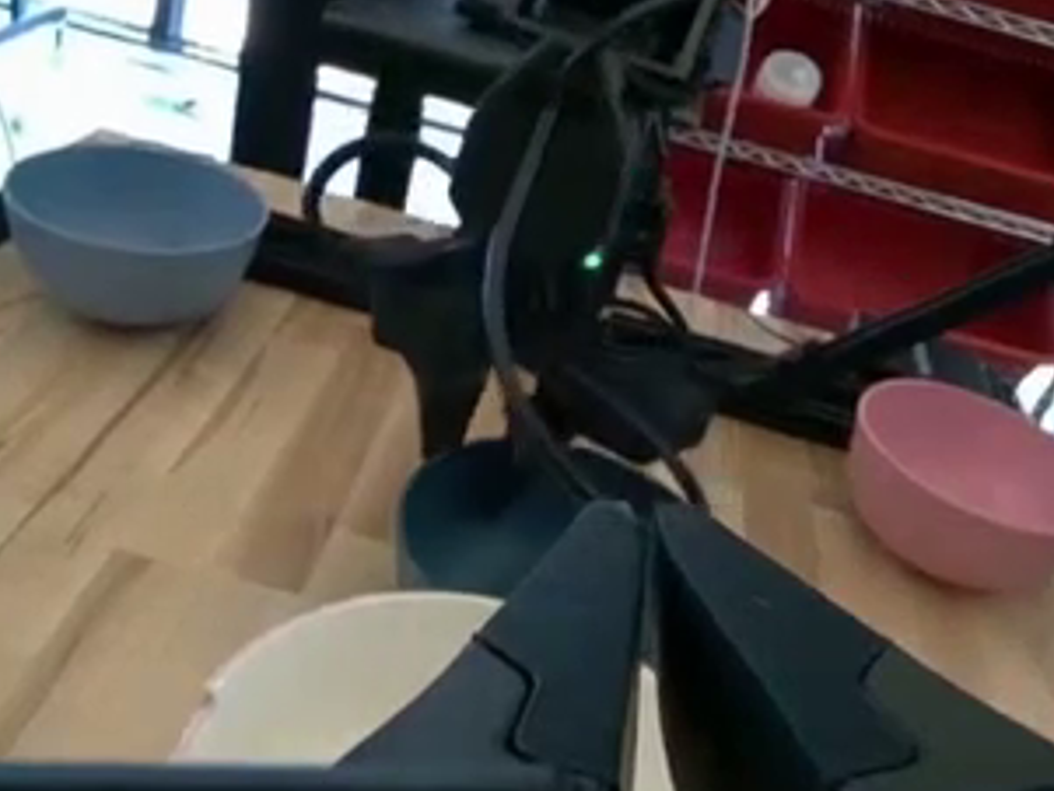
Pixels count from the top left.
Q1. What's the grey-blue bowl @ (134, 215)'s width? Tell me briefly.
A1. Roughly 13.1 centimetres.

Q2. what is distance of the grey-blue bowl @ (134, 215) to the camera
Tell me briefly.
A2. I'd say 72.4 centimetres.

